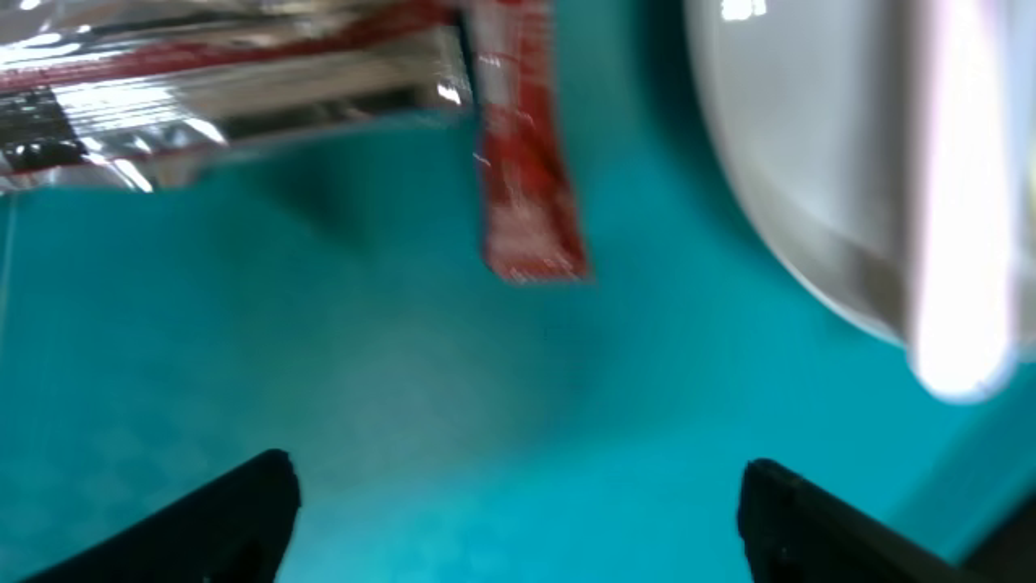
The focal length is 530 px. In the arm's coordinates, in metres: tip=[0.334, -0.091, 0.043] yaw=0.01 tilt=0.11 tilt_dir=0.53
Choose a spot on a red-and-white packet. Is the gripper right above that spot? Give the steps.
Red-and-white packet: at (534, 242)
Going straight down, the gripper lands at: (498, 349)
Offset right in the image ≈ 0.007 m
Offset up in the image ≈ 0.035 m
Image right, in the arm's axes = (cos(yaw), sin(yaw)) = (cos(0.01), sin(0.01)) = (1.000, 0.010)
Image up, in the arm's axes = (-sin(yaw), cos(yaw)) = (-0.010, 1.000)
Move = offset right * image right + offset up * image up = 0.007 * (1.000, 0.010) + 0.035 * (-0.010, 1.000) = (0.007, 0.035) m
New position = tip + move = (0.334, -0.091) + (0.007, 0.035) = (0.341, -0.056) m
Distance to move = sqrt(0.007^2 + 0.035^2) = 0.036 m
Lined up (within 0.02 m)? 0.036 >= 0.02, so no
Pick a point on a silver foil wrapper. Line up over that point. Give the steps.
Silver foil wrapper: at (152, 86)
Going straight down, the gripper lands at: (498, 349)
Offset right in the image ≈ -0.056 m
Offset up in the image ≈ 0.066 m
Image right, in the arm's axes = (cos(yaw), sin(yaw)) = (cos(0.01), sin(0.01)) = (1.000, 0.010)
Image up, in the arm's axes = (-sin(yaw), cos(yaw)) = (-0.010, 1.000)
Move = offset right * image right + offset up * image up = -0.056 * (1.000, 0.010) + 0.066 * (-0.010, 1.000) = (-0.057, 0.065) m
New position = tip + move = (0.334, -0.091) + (-0.057, 0.065) = (0.277, -0.026) m
Distance to move = sqrt((-0.057)^2 + 0.065^2) = 0.086 m
Lined up to begin with (within 0.02 m)? 0.086 >= 0.02, so no
